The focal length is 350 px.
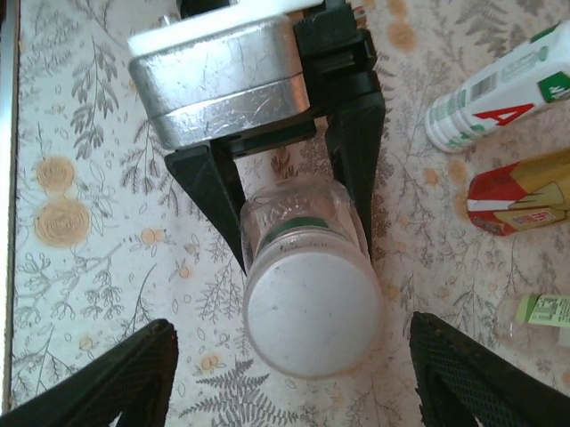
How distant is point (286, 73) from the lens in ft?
0.27

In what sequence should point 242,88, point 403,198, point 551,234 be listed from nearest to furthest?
point 242,88
point 403,198
point 551,234

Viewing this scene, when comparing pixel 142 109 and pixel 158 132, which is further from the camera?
pixel 142 109

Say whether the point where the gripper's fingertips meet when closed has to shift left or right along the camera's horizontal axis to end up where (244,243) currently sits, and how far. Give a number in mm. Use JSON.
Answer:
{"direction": "left", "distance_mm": 21}

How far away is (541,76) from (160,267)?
343mm

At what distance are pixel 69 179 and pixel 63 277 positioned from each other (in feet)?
0.26

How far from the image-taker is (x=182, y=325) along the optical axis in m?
0.29

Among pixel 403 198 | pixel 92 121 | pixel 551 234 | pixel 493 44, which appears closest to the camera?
pixel 92 121

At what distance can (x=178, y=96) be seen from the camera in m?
0.08

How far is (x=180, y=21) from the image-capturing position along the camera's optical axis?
0.280 ft

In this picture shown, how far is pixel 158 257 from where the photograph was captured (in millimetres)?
289

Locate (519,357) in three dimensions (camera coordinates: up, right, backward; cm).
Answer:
(-15.7, 26.1, -38.3)

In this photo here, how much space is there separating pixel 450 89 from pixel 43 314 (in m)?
0.47

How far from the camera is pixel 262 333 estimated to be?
9.5 cm

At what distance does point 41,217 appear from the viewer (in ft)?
0.88

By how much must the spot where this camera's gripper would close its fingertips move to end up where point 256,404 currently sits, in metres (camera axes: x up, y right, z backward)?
(-0.127, -0.027, -0.197)

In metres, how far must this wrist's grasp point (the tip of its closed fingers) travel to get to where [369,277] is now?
0.03

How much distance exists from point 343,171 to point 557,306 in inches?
11.85

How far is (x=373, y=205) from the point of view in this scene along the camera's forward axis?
0.36 meters

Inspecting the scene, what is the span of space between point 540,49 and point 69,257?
0.40 m

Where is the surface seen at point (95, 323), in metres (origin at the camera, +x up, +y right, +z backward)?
(-0.083, -0.148, -0.267)

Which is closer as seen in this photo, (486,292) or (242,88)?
(242,88)

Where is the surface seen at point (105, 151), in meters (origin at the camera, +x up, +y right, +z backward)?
(0.055, -0.153, -0.291)

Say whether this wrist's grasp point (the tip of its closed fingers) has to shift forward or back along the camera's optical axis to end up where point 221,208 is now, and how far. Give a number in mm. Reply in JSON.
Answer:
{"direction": "forward", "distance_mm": 58}

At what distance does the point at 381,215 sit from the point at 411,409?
0.629ft

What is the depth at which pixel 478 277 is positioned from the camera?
385mm
